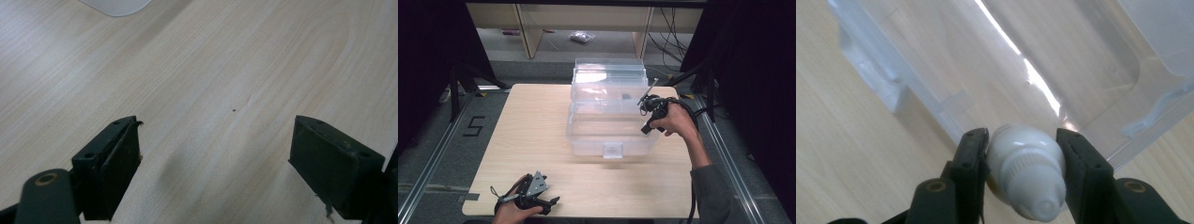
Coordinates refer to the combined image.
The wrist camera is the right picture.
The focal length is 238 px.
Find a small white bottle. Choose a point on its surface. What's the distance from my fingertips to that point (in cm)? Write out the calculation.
Where the fingertips would meet: at (1016, 144), depth ≈ 11.2 cm
Small white bottle: at (1029, 173), depth ≈ 7.2 cm
Forward = object depth - fingertip depth = 7.2 - 11.2 = -4.0 cm
Right of the fingertips ≈ 0.0 cm
Down from the fingertips ≈ 0.6 cm
Straight-line distance = sqrt(forward^2 + right^2 + down^2) = sqrt((-4.0)^2 + 0.0^2 + 0.6^2) = 4.0 cm
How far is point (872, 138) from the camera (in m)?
0.243
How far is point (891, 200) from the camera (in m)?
0.248
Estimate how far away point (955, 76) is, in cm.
24.1
